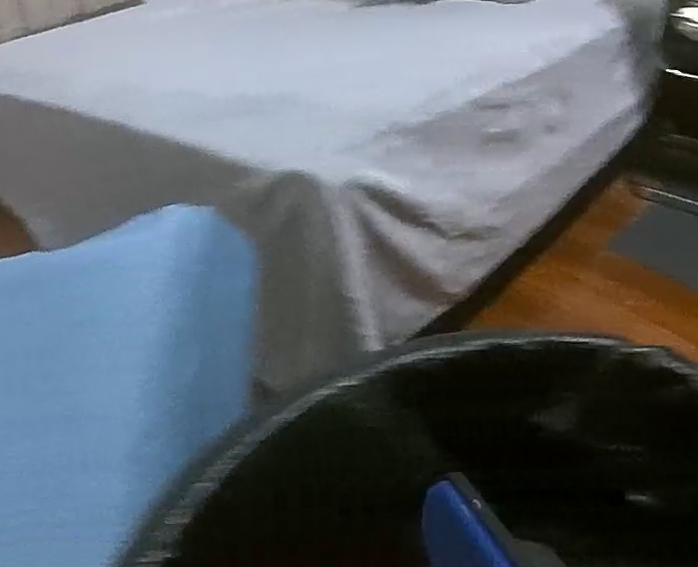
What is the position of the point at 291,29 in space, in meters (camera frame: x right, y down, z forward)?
(-0.108, -0.590, 1.355)

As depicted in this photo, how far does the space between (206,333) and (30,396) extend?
5.14 inches

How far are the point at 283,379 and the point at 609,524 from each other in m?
0.643

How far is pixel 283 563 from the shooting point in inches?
11.16

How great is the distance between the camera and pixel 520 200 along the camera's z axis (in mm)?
1110

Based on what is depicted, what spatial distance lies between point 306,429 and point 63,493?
0.415ft

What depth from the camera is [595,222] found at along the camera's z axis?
1456 millimetres

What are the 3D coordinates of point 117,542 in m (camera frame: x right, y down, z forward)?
(-0.100, 0.119, 0.248)

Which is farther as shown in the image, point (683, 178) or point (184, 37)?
point (683, 178)

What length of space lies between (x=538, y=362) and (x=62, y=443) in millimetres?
261

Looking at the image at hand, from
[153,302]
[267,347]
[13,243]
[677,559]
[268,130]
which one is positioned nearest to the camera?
[677,559]

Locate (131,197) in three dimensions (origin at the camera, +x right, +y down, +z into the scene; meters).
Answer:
(-0.381, -0.155, 1.040)

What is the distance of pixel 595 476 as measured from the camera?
321mm

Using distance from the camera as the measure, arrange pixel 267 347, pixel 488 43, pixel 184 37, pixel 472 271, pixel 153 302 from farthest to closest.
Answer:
pixel 184 37 → pixel 488 43 → pixel 472 271 → pixel 267 347 → pixel 153 302

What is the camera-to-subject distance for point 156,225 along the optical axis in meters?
0.505

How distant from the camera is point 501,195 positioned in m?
1.049

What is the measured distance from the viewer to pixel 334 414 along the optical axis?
30.6 centimetres

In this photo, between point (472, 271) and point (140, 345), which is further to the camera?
point (472, 271)

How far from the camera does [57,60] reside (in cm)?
135.3

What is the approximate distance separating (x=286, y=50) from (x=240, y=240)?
734 millimetres

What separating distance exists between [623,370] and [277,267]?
56.7 centimetres

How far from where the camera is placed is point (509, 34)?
1.201 metres

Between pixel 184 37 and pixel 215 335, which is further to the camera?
pixel 184 37
